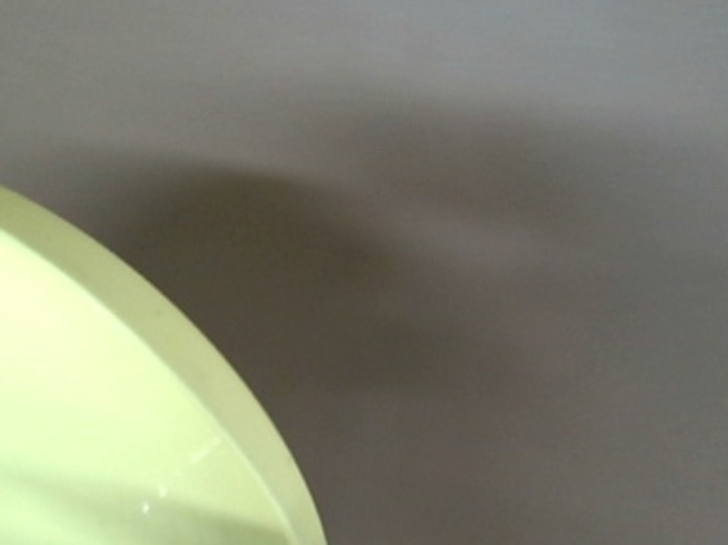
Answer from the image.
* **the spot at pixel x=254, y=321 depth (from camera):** 34 cm
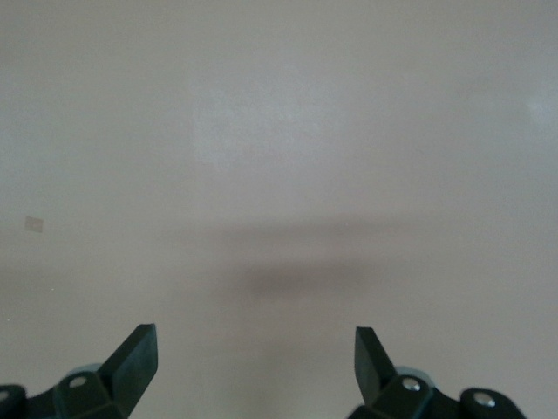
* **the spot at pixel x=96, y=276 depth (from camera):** 58 cm
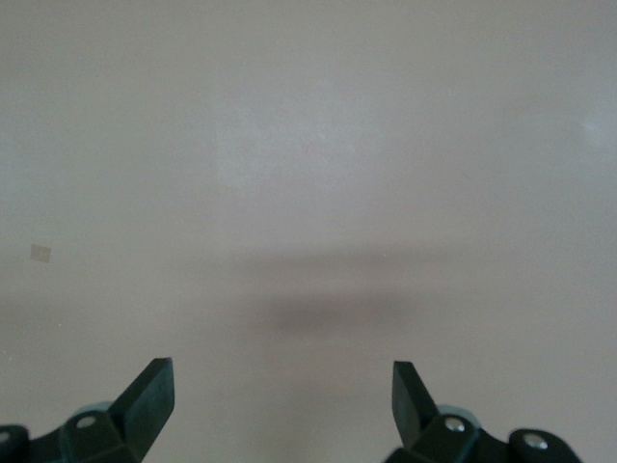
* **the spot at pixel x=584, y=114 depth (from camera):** 54 cm
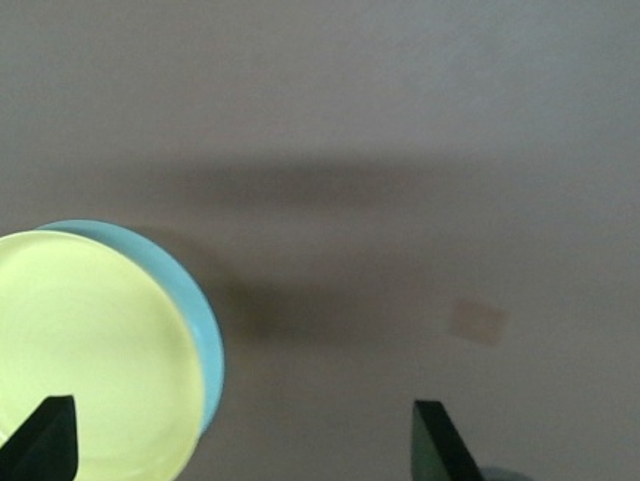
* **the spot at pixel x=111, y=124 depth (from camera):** 34 cm
